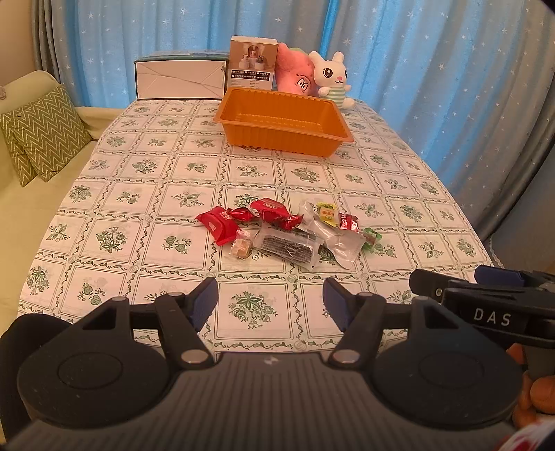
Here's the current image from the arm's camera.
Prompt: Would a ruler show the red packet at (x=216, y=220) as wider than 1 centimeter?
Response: yes

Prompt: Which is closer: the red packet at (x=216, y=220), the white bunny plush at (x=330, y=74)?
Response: the red packet

